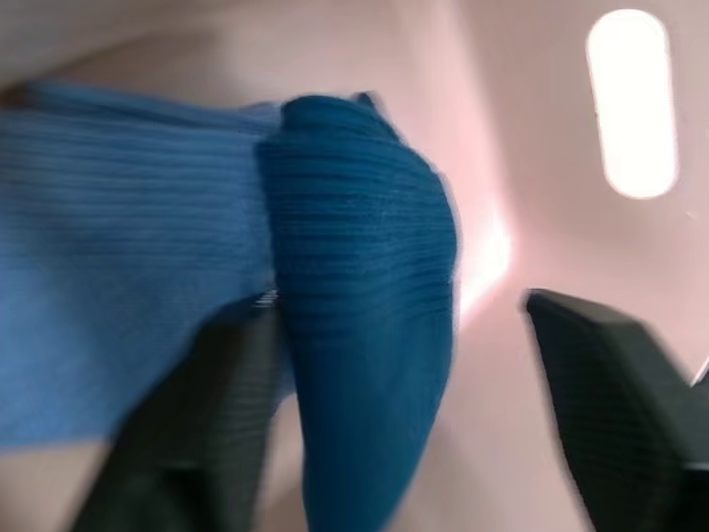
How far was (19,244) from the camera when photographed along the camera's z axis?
0.105 metres

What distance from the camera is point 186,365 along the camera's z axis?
2.86 inches

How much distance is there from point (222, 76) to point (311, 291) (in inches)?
3.11

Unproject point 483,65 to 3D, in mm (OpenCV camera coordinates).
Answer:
(51, -78, 200)

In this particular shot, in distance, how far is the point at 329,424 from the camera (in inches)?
4.06

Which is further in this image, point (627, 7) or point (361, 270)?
point (627, 7)

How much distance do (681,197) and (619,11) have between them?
7.2cm

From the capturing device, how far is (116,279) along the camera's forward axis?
4.30 inches

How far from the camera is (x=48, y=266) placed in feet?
0.348

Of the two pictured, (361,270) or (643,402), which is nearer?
(643,402)

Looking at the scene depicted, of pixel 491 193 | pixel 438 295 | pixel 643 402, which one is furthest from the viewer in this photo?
pixel 491 193

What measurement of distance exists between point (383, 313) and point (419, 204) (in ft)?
0.093

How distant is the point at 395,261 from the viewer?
0.364 feet

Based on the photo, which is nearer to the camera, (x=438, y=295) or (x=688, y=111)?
(x=438, y=295)

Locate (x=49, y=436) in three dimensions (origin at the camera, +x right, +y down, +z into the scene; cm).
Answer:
(-6.5, 3.6, 11.2)

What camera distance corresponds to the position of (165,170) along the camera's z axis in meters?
0.110

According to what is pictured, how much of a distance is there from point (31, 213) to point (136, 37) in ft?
0.170

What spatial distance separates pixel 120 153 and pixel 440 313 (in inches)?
3.28

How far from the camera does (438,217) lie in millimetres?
129

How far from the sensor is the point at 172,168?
4.34 inches

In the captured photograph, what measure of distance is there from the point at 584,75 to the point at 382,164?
120 mm

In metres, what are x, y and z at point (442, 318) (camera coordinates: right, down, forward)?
(0.023, 0.014, 0.135)

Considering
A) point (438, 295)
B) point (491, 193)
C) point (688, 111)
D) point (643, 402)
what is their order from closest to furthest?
point (643, 402), point (438, 295), point (688, 111), point (491, 193)
